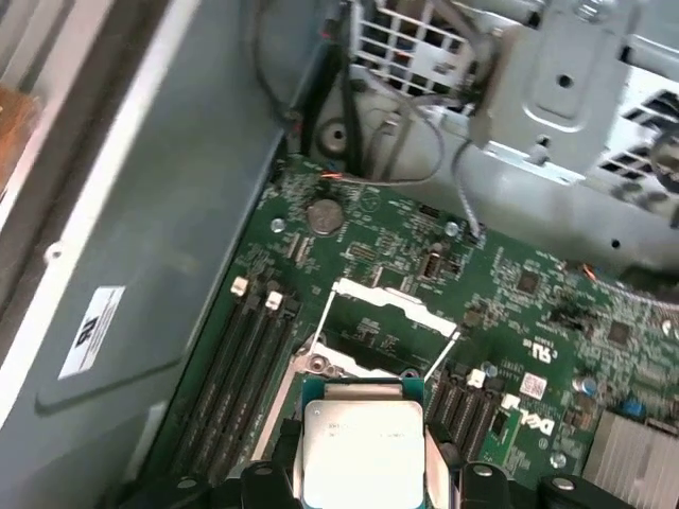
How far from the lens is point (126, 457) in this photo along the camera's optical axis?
0.717 ft

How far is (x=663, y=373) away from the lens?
0.23 m

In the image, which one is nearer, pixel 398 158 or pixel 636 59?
pixel 636 59

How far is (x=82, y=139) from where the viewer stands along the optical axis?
9.5 cm

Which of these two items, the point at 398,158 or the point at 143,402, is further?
the point at 398,158

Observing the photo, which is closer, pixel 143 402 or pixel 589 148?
pixel 589 148

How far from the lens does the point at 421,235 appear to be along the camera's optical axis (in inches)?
9.63

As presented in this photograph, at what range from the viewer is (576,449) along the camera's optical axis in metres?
0.23

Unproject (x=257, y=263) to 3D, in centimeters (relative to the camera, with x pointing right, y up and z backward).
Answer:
(-4.8, -0.2, -24.4)

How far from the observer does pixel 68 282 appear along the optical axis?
93 mm

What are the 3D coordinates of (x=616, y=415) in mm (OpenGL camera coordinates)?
(152, -85, -228)

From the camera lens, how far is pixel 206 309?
234mm

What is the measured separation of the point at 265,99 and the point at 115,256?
0.09 m

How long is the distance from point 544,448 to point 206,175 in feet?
0.75

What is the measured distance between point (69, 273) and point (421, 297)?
18.4 centimetres

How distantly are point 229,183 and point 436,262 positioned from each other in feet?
0.38

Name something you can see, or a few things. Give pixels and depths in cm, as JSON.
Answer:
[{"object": "cpu cover", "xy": [393, 303], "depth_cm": 24.0}, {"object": "motherboard", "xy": [509, 276], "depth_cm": 24.2}]

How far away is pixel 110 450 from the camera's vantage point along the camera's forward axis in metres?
0.19
